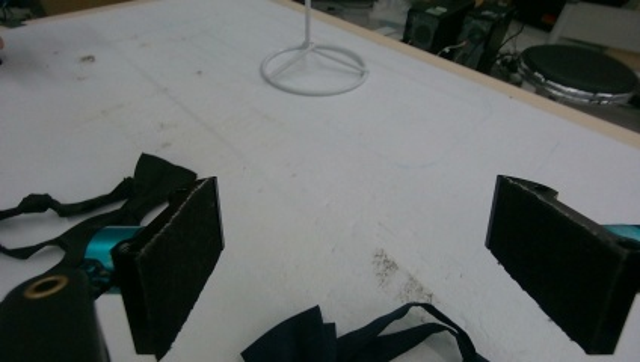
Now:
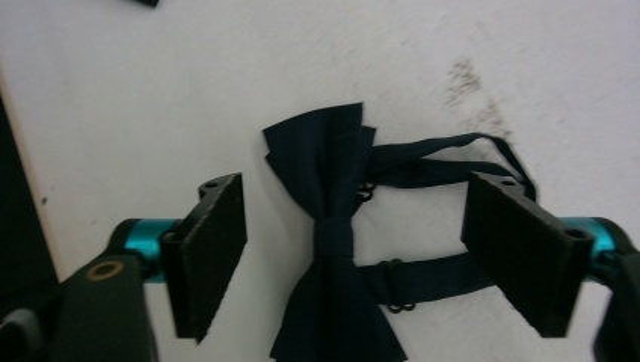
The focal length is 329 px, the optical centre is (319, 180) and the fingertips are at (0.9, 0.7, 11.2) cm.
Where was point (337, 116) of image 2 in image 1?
[302, 321]
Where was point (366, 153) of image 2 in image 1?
[332, 346]
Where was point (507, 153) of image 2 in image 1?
[436, 312]
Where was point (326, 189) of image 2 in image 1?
out of view
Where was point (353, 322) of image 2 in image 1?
out of view
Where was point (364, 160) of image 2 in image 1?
[333, 353]
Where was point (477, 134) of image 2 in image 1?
[409, 304]
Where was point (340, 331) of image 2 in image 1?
out of view
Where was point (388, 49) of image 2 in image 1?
[323, 257]
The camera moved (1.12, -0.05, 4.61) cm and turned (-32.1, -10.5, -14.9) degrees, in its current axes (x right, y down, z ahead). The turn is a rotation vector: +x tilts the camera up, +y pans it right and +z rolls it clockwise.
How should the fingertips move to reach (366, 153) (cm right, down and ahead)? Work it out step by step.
Match in image 1: (332, 346)
Lens distortion: small
Without the rotation = (332, 346) rotated by (32.1, 10.5, 14.9) degrees = (373, 157)
Shift in x = 373 - 366 = 7 px, too small to triangulate
Estimated depth ≈ 15.0 cm
Right of the camera = (x - centre x) · depth / focal length = (366 - 319) · 15.0 / 329 = 2.1 cm
Down from the camera = (y - centre y) · depth / focal length = (153 - 180) · 15.0 / 329 = -1.2 cm
Offset = (right, down, depth) - fingertips = (2.1, -1.2, 15.0) - (0.9, 0.7, 11.2) = (1.2, -1.9, 3.8) cm
Is that point where the fingertips would close? no
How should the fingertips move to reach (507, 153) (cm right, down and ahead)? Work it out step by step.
Match in image 1: (436, 312)
Lens distortion: small
Without the rotation = (436, 312) rotated by (32.1, 10.5, 14.9) degrees = (482, 158)
Shift in x = 482 - 507 = -25 px
Pixels from centre = 482 - 319 = 163 px
Depth = (focal length · move right - pixels from centre · move ahead) / shift = (329 · 1.12 - 163 · 4.61) / (-25) = (368.48 - 751.43) / (-25) = -382.95 / (-25) = 15.3 cm
Right of the camera = (x - centre x) · depth / focal length = (507 - 319) · 15.3 / 329 = 8.7 cm
Down from the camera = (y - centre y) · depth / focal length = (153 - 180) · 15.3 / 329 = -1.3 cm
Offset = (right, down, depth) - fingertips = (8.7, -1.3, 15.3) - (0.9, 0.7, 11.2) = (7.8, -2.0, 4.1) cm
Is that point where the fingertips would close? no
